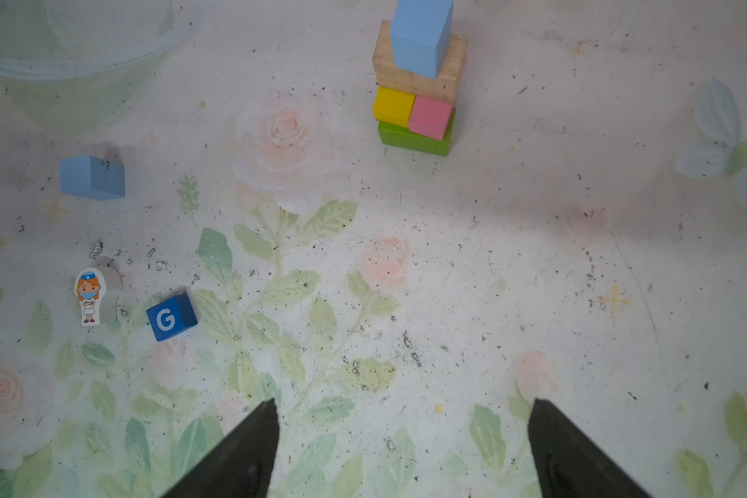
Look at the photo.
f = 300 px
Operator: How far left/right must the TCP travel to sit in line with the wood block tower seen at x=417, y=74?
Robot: right: 1.2 cm
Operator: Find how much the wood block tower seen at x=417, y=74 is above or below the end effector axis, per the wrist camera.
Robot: up: 9.5 cm
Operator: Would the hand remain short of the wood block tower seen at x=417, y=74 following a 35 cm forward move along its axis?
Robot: no
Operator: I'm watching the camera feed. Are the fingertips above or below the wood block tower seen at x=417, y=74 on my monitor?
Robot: below
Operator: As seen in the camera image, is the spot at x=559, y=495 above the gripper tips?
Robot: no
